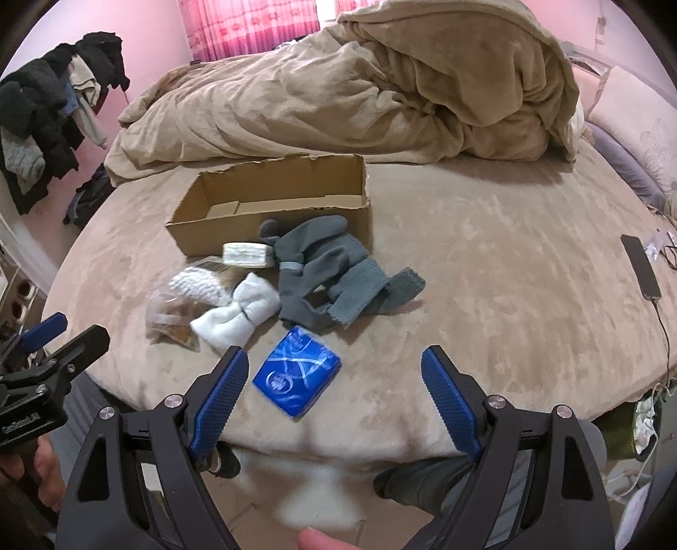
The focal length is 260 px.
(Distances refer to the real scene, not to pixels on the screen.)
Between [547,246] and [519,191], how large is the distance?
0.466ft

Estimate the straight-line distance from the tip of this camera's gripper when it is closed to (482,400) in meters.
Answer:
0.076

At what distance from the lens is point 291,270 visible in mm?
263

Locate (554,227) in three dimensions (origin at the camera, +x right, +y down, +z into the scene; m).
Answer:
(0.366, -0.083, 0.314)

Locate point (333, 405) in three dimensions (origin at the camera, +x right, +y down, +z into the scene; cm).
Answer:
(-0.1, 12.0, 22.2)

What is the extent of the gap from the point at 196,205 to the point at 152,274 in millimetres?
123

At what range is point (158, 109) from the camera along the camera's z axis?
1.497 ft

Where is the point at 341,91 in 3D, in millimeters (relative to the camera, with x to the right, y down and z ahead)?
(11, -309, 354)

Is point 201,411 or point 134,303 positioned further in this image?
point 134,303

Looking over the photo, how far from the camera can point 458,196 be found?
0.368 m

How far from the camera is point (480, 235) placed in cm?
31.4

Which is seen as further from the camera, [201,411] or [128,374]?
[128,374]

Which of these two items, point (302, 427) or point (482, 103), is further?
point (482, 103)

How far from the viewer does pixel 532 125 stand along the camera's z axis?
37.4 cm

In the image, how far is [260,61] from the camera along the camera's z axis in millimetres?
517

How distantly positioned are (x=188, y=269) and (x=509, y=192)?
50.5 cm

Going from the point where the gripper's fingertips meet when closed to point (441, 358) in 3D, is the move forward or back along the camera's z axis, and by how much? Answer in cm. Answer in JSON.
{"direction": "back", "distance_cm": 3.0}

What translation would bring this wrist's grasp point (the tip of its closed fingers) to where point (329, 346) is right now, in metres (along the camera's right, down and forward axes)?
(-0.006, 0.032, 0.122)

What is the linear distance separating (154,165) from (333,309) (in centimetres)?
67.1

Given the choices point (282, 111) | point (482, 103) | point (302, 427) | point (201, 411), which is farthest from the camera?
point (282, 111)

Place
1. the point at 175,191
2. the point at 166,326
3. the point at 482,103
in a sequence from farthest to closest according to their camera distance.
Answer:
the point at 175,191, the point at 482,103, the point at 166,326

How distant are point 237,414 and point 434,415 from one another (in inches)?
7.65

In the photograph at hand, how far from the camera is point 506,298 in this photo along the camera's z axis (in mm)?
256

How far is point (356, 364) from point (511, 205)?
1.170 ft

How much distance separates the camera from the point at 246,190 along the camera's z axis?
36.9 cm

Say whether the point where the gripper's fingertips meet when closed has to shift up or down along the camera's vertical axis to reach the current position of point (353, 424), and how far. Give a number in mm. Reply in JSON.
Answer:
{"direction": "down", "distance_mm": 100}

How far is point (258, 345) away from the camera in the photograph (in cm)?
25.7
